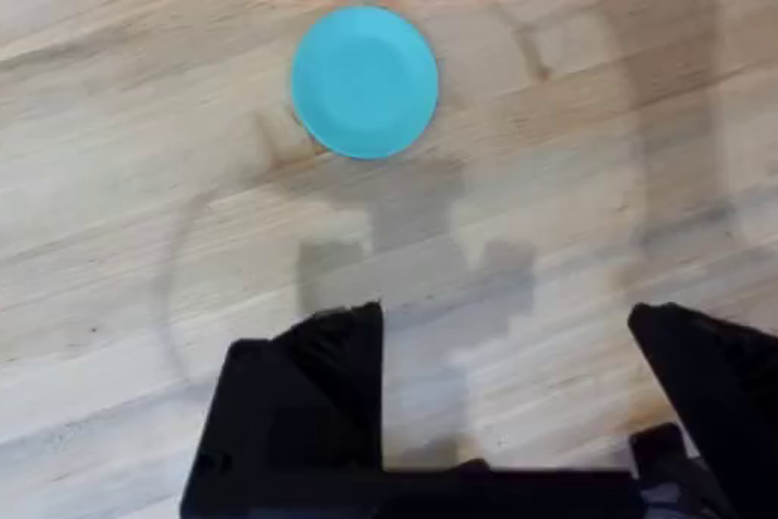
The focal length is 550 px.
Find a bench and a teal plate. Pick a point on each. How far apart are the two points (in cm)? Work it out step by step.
Bench: at (85, 227), depth ≈ 43.0 cm
Teal plate: at (364, 80), depth ≈ 43.3 cm
Offset across the image ≈ 24.7 cm
Depth offset = 43.3 - 43.0 = 0.3 cm
Straight-line distance = √(offset across the image² + depth offset²) = √(24.7² + 0.3²) = 24.7 cm
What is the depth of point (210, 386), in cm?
45.3
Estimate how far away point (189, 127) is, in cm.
42.9
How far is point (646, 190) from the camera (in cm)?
46.8
